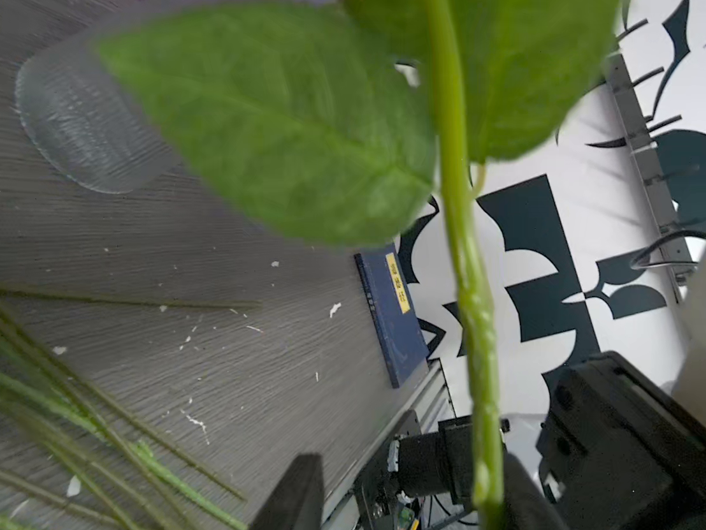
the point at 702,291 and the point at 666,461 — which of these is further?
the point at 666,461

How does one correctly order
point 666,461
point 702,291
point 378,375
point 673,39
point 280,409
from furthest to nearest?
point 673,39
point 378,375
point 280,409
point 666,461
point 702,291

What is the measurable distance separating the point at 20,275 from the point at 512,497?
10.08 inches

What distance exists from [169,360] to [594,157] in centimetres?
70.8

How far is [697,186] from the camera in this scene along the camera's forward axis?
635 millimetres

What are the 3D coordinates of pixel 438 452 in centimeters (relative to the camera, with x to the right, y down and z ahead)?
(10.1, 19.8, 49.3)

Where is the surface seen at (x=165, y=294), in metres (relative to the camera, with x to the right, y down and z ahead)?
(-0.126, 0.018, 0.312)

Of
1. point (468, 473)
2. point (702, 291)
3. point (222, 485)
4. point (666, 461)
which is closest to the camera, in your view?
point (702, 291)

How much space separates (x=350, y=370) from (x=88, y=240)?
0.32m

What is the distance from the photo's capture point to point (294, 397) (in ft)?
1.34

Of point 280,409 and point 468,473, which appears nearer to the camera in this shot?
point 280,409

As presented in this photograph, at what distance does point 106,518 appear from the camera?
0.24m

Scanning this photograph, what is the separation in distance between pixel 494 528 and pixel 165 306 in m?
0.28

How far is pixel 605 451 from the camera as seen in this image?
11.9 centimetres

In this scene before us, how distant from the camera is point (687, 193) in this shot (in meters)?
0.64

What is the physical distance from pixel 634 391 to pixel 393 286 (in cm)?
54.6

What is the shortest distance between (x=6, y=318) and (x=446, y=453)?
16.32 inches

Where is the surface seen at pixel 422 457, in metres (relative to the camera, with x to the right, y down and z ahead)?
(0.084, 0.206, 0.502)

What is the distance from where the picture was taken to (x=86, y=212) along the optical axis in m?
0.28

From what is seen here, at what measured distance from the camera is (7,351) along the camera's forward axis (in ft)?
0.74

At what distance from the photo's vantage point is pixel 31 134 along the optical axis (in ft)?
0.85

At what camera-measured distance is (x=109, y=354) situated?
26.9 centimetres

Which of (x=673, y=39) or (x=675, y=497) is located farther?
(x=673, y=39)
